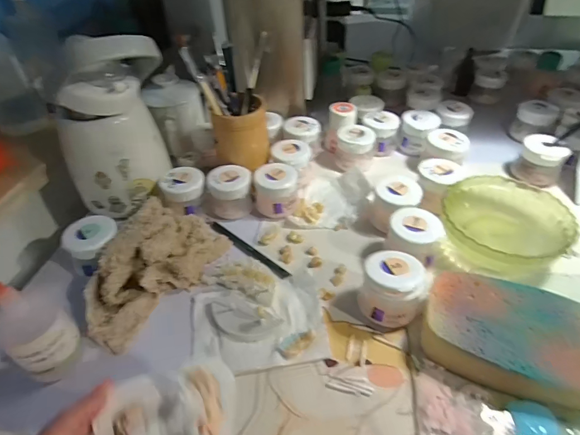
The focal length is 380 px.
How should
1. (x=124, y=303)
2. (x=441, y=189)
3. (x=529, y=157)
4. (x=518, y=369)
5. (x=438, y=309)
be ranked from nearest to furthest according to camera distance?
(x=518, y=369) < (x=438, y=309) < (x=124, y=303) < (x=441, y=189) < (x=529, y=157)

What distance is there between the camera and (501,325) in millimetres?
309

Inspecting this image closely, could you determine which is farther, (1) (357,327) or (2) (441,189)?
(2) (441,189)

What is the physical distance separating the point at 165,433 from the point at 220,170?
1.007ft

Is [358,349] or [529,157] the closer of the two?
[358,349]

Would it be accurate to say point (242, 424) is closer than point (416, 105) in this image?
Yes

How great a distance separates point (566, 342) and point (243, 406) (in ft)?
0.838

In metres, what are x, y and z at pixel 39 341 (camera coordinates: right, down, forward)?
(-0.194, 0.095, 0.297)

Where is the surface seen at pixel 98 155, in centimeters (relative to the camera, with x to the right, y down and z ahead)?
(-21.3, -6.9, 42.8)

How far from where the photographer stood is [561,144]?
480 mm

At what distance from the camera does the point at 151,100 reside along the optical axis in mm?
523

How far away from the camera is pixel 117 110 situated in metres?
0.427

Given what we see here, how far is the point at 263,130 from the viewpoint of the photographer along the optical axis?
48.3cm

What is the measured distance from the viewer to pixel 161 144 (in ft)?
1.592

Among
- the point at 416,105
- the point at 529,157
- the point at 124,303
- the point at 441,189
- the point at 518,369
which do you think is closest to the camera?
the point at 518,369

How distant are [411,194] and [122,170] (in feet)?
1.066

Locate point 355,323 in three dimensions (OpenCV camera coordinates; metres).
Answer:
(0.061, 0.098, 0.356)

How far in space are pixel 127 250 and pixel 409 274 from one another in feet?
0.871

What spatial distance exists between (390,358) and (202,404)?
17.3 centimetres

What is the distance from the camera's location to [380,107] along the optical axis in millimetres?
584

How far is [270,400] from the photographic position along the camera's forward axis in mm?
307

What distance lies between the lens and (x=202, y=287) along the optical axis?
39.5 centimetres

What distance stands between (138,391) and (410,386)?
0.676ft
